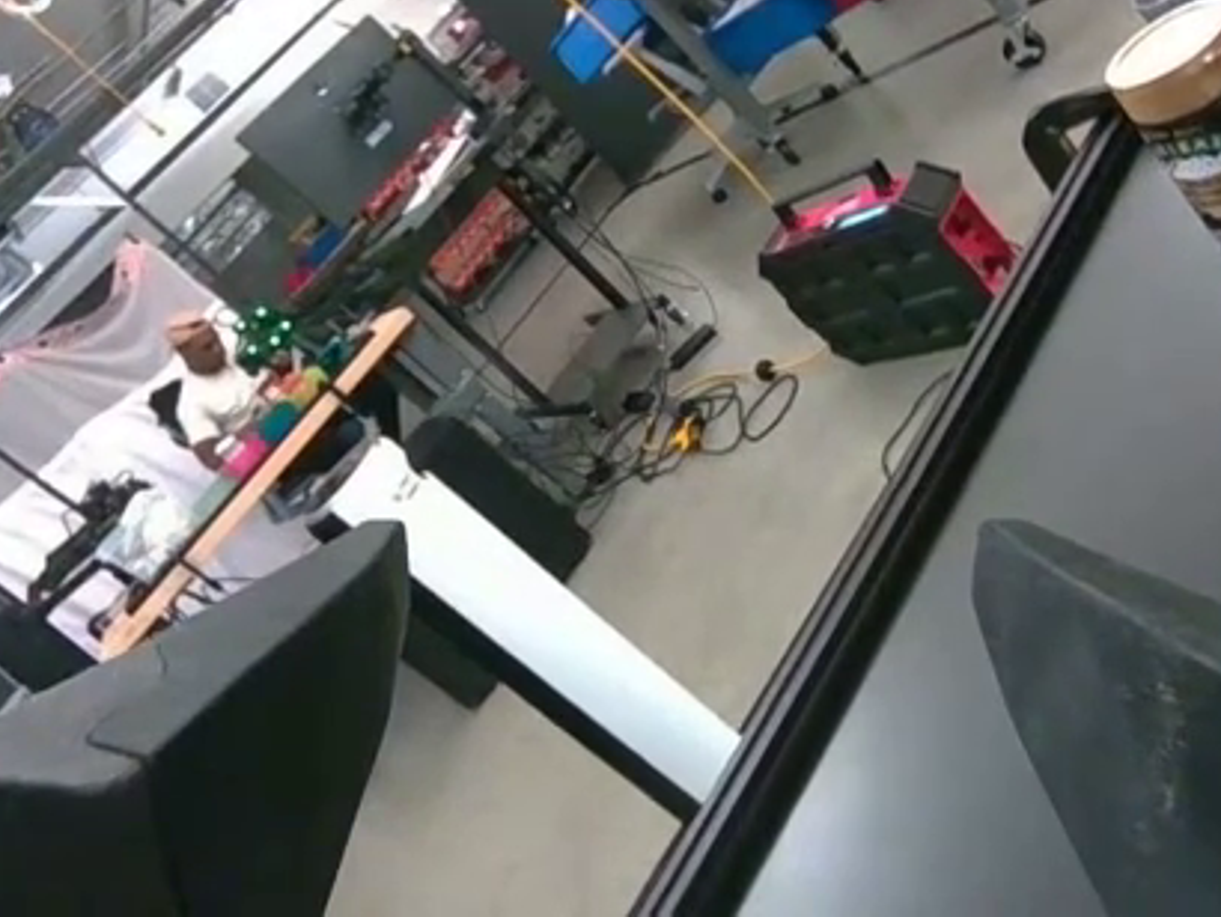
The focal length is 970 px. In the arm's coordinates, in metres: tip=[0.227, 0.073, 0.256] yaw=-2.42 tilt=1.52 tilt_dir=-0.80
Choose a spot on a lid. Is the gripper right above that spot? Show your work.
Lid: pixel (1165, 49)
Spot straight below the gripper: below the picture
Offset right in the picture ≈ 0.201 m
Offset up in the picture ≈ 0.366 m
Picture right, in the arm's axes = (cos(yaw), sin(yaw)) = (cos(-2.42), sin(-2.42)) = (-0.751, -0.661)
Picture up, in the arm's axes = (-sin(yaw), cos(yaw)) = (0.661, -0.751)
Move = offset right * picture right + offset up * picture up = 0.201 * (-0.751, -0.661) + 0.366 * (0.661, -0.751) = (0.091, -0.408) m
Target = tip + move = (0.227, 0.073) + (0.091, -0.408) = (0.318, -0.335) m
Length of the move = sqrt(0.091^2 + (-0.408)^2) = 0.418 m
Lined up (within 0.02 m)? 0.418 >= 0.02, so no
